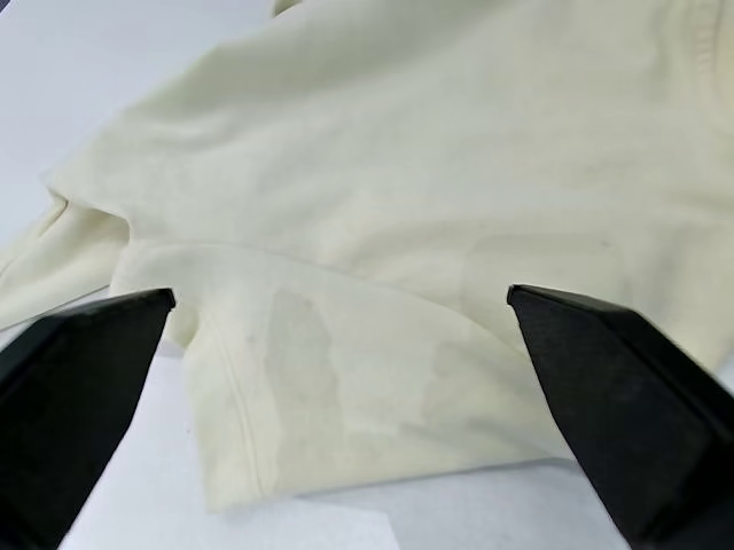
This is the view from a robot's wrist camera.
Query: Guess how far the point at (379, 464) is from the lens. I need it in metres. Leave out the unit.
Result: 0.139
Query: Guess how far the point at (68, 402) is from the lens. I need it in metres. Leave out the unit.
Result: 0.062
Query: Guess how far the point at (504, 481) is from the lens. I need it in metres. Leave out the unit.
Result: 0.133
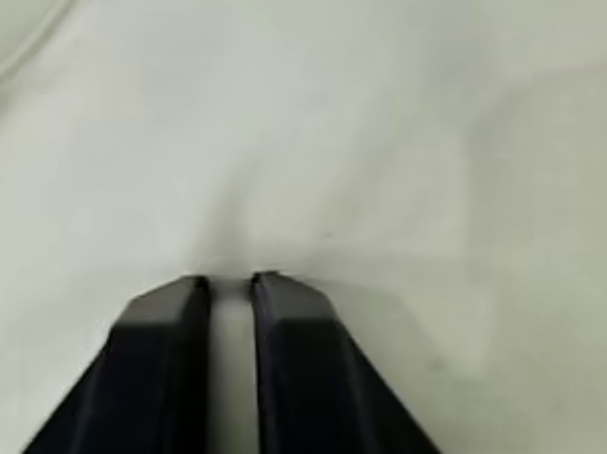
Query: Guess how far the point at (376, 260) is from the lens. I need it in metres. Leave out the unit.
Result: 0.089
Query: Guess how far the point at (201, 230) is from the lens. I need it in metres. Leave out the unit.
Result: 0.098
Query: Guess how far the point at (165, 310) is from the lens. I need it in metres. Leave out the unit.
Result: 0.075
